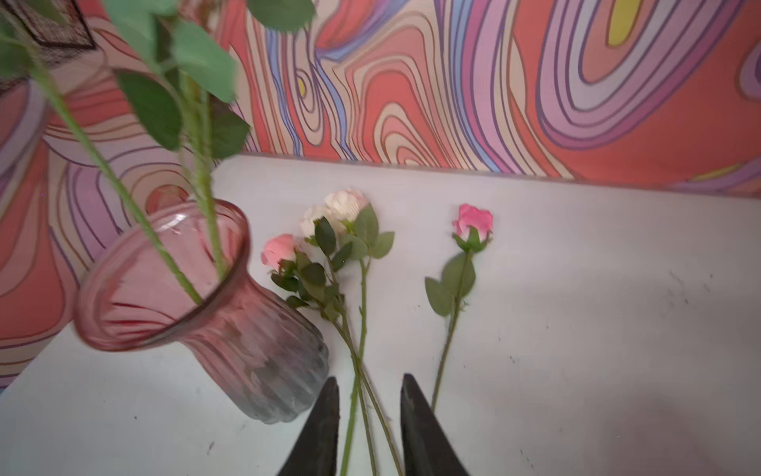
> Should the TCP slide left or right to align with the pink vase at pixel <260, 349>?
left
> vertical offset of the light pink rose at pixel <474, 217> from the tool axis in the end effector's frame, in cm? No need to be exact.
5 centimeters down
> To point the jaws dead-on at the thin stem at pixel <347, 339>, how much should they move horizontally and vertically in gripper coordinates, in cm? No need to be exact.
2 centimeters to the left; 16 centimeters down
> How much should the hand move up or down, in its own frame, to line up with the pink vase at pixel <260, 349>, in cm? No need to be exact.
8 centimeters down
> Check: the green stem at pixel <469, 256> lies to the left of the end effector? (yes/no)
no
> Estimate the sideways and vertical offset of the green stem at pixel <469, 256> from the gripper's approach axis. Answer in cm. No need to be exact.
15 centimeters to the right; 10 centimeters down
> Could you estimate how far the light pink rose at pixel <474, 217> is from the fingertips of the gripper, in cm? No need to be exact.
32 centimeters
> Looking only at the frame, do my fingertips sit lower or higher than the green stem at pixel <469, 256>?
lower
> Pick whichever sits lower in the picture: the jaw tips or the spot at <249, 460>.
the spot at <249, 460>
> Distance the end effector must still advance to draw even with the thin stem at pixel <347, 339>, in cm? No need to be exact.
18 centimeters
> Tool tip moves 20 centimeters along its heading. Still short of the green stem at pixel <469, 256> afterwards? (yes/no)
yes
